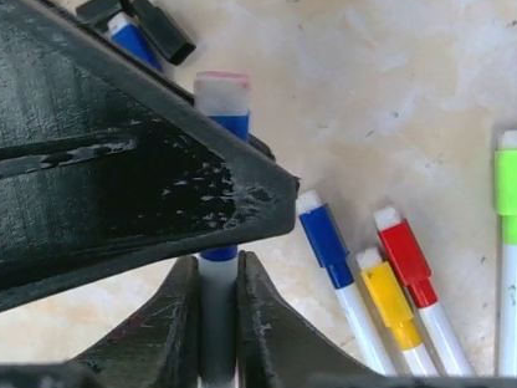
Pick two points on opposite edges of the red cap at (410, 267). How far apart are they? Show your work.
True size ≈ 4.1 cm
Opposite edges: (382, 209), (429, 305)
Apparent size = √((429 − 382)² + (305 − 209)²) = 107 px
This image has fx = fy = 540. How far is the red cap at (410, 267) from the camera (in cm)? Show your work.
Depth = focal length × true size ÷ apparent size = 540 × 4.1 ÷ 107 = 20.7 cm
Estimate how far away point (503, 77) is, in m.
0.204
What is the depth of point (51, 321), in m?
0.270
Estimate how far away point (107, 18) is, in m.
0.244
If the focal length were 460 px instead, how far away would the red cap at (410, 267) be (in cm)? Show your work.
Depth = focal length × true size ÷ apparent size = 460 × 4.1 ÷ 107 = 17.6 cm
